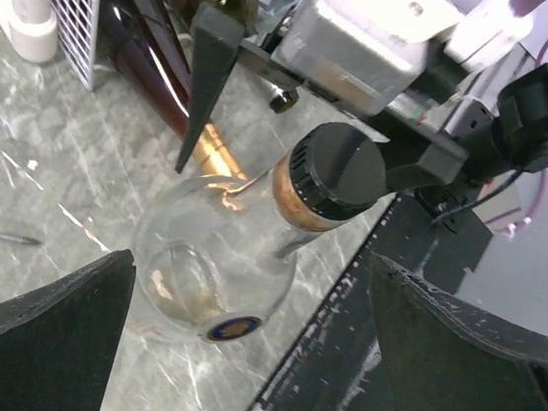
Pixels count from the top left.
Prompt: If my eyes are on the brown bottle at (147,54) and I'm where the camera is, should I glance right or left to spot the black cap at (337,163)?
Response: right

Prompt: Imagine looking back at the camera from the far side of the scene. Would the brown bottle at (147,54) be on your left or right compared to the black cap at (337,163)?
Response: right

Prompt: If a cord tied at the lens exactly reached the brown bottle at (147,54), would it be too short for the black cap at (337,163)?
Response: no

